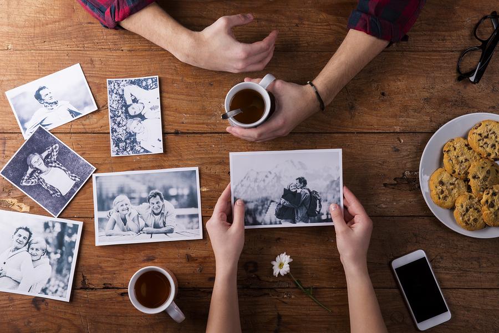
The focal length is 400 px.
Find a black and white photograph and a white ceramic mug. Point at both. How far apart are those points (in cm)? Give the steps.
Black and white photograph: pixel (287, 187), depth ≈ 71.6 cm
White ceramic mug: pixel (166, 304), depth ≈ 66.1 cm
Gap in the image plane ≈ 27.8 cm
Depth gap = 71.6 − 66.1 = 5.5 cm
Total distance = √(gap in the image plane² + depth gap²) = √(27.8² + 5.5²) = 28.3 cm
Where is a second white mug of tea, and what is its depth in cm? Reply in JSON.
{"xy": [154, 292], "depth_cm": 69.4}
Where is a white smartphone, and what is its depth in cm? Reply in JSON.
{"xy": [421, 290], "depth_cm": 70.7}
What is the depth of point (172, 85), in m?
0.729
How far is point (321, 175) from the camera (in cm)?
71.5
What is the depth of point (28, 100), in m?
0.732
